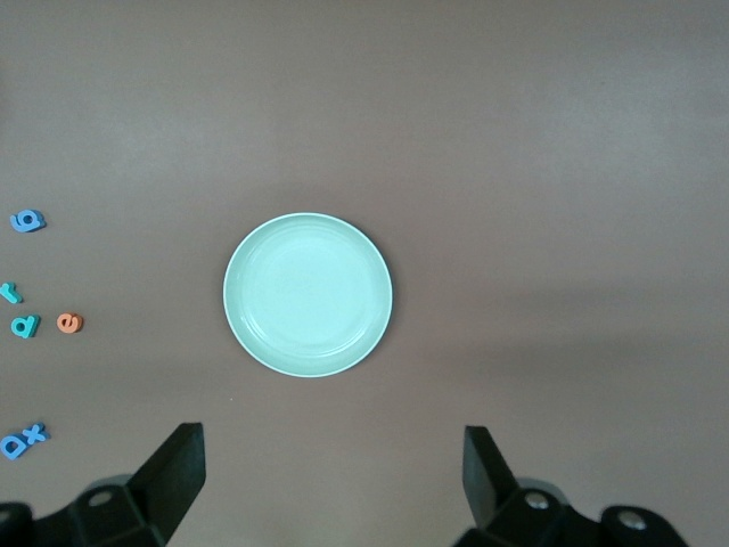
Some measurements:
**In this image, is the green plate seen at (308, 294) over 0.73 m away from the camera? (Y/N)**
N.

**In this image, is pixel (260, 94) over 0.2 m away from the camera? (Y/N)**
Y.

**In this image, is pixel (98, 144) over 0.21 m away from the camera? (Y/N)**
Y.

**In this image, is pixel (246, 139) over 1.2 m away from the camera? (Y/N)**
N.

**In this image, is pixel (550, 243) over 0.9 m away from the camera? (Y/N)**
N.

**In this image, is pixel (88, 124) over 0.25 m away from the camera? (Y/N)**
Y.

